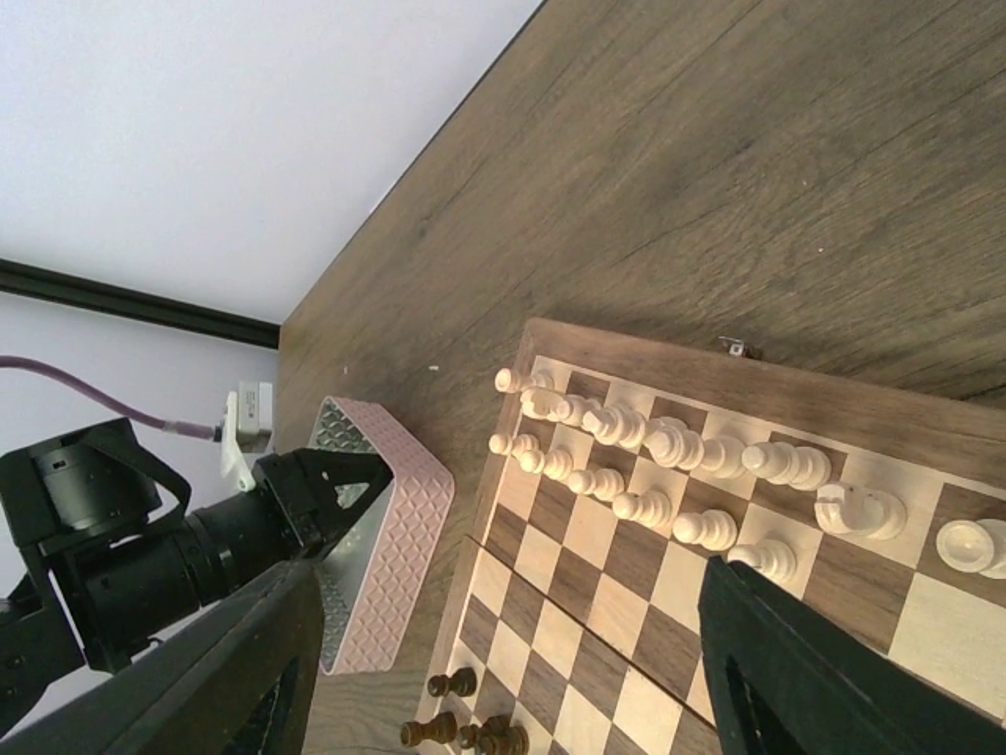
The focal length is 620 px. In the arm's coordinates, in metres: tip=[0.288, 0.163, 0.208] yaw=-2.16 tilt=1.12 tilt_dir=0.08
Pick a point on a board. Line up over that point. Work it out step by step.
Board: at (626, 582)
Spot straight below the gripper: (933, 601)
Error right in the picture ≈ -0.125 m
Error up in the picture ≈ 0.009 m
Picture right, in the arm's axes = (cos(yaw), sin(yaw)) = (cos(-2.16), sin(-2.16)) = (-0.556, -0.831)
Picture up, in the arm's axes = (-sin(yaw), cos(yaw)) = (0.831, -0.556)
Move = error right × picture right + error up × picture up = -0.125 × (-0.556, -0.831) + 0.009 × (0.831, -0.556) = (0.077, 0.099) m
Target = tip + move = (0.288, 0.163) + (0.077, 0.099) = (0.365, 0.262) m
Length of the move = √(0.077² + 0.099²) = 0.125 m
Lined up already (within 0.02 m)? 0.125 ≥ 0.02, so no
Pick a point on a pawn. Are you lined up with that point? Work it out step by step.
Pawn: at (711, 527)
Spot straight below the gripper: (933, 601)
Error right in the picture ≈ -0.069 m
Error up in the picture ≈ 0.029 m
Picture right, in the arm's axes = (cos(yaw), sin(yaw)) = (cos(-2.16), sin(-2.16)) = (-0.556, -0.831)
Picture up, in the arm's axes = (-sin(yaw), cos(yaw)) = (0.831, -0.556)
Move = error right × picture right + error up × picture up = -0.069 × (-0.556, -0.831) + 0.029 × (0.831, -0.556) = (0.062, 0.041) m
Target = tip + move = (0.288, 0.163) + (0.062, 0.041) = (0.350, 0.204) m
Length of the move = √(0.062² + 0.041²) = 0.074 m
Lined up (within 0.02 m)? 0.074 ≥ 0.02, so no
